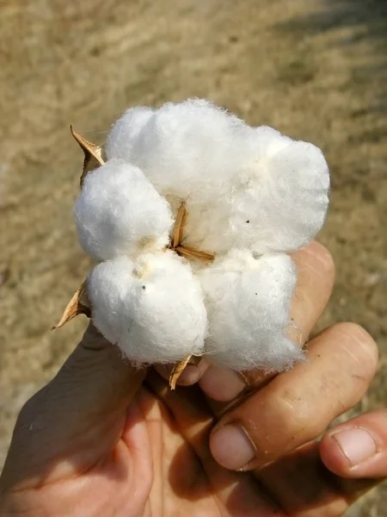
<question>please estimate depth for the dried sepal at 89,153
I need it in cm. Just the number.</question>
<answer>21.9</answer>
